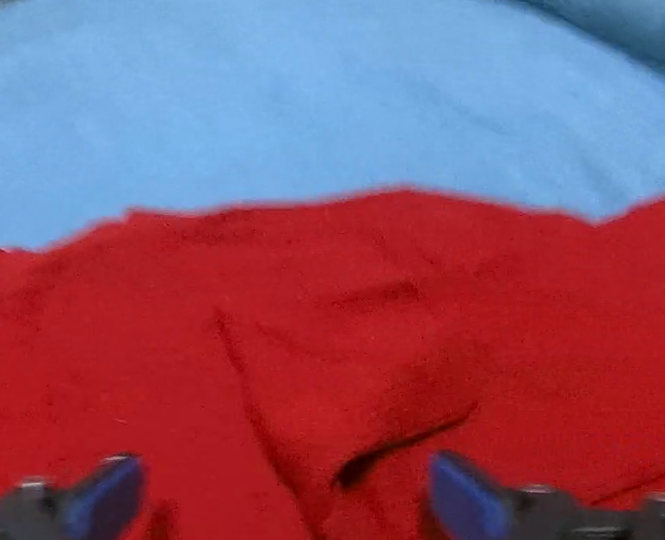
Prompt: Give a pixel on a blue bedsheet, and its distance along the optical axis in cm.
Response: 216,90, 40.4 centimetres

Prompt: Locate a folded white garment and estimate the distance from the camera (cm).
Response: I can't spot any folded white garment.

